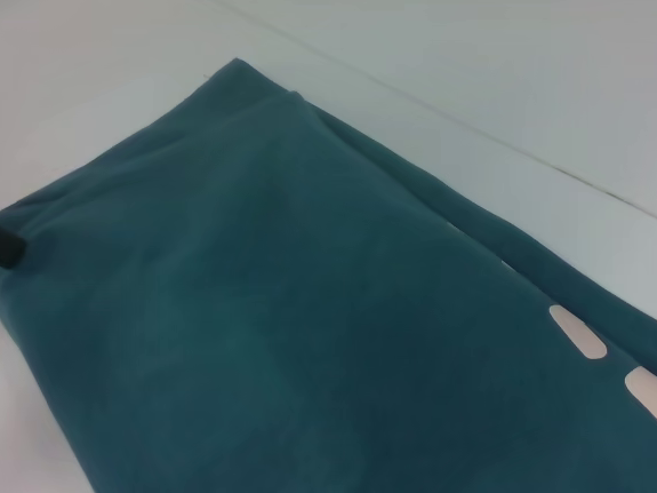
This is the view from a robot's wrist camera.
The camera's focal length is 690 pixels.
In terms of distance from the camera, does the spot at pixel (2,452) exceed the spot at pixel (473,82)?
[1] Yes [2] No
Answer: 2
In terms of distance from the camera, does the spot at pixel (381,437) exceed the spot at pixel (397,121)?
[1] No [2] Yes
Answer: 1
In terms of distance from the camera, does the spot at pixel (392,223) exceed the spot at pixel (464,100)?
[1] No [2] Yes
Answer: 1
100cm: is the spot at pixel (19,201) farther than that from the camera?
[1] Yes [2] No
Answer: 2
